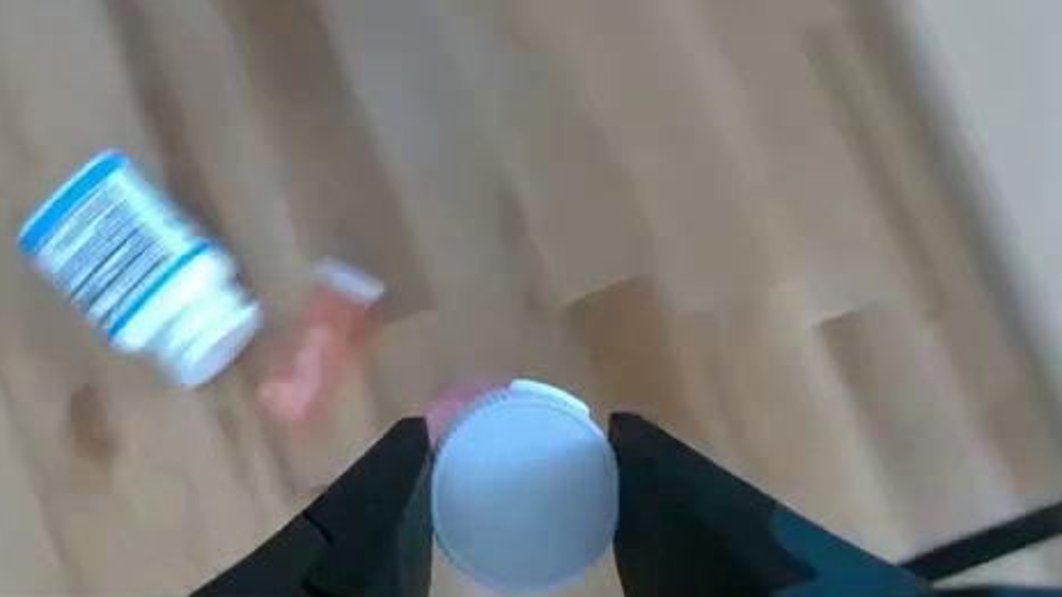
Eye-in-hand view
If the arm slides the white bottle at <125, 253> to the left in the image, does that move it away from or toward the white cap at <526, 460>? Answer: away from
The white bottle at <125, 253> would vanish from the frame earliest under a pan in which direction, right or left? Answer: right
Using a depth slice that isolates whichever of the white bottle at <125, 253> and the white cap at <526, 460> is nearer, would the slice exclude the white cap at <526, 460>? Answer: no
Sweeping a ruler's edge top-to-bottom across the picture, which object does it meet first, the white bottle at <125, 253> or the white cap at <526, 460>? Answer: the white bottle
